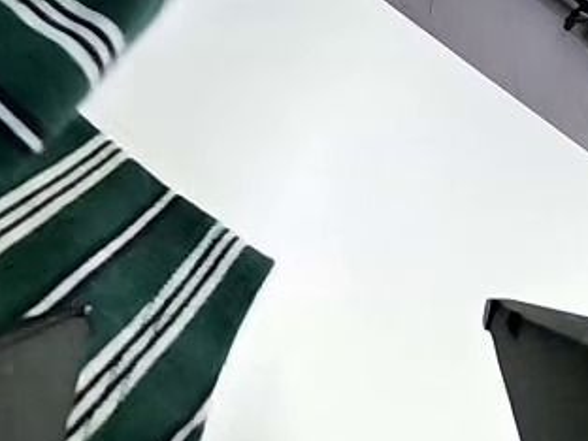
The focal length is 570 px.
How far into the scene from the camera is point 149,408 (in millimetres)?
140

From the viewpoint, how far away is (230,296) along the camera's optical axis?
0.17m

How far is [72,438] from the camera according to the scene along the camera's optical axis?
12.8cm

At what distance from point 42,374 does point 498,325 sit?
74mm

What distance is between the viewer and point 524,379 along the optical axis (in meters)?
0.09

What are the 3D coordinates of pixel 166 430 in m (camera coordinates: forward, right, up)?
(0.139, -0.031, -0.052)

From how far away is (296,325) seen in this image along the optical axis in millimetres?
182

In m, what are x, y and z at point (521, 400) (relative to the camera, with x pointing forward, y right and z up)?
(0.089, 0.036, -0.029)

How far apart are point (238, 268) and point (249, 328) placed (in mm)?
21

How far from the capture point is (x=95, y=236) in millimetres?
160

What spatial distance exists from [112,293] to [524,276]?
19.9 cm

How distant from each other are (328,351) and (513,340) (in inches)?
3.86

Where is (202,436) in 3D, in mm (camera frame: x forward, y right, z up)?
(143, -23, -55)

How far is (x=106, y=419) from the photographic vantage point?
0.437 ft

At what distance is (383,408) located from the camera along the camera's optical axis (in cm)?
18.0

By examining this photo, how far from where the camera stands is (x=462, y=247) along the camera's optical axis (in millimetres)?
261
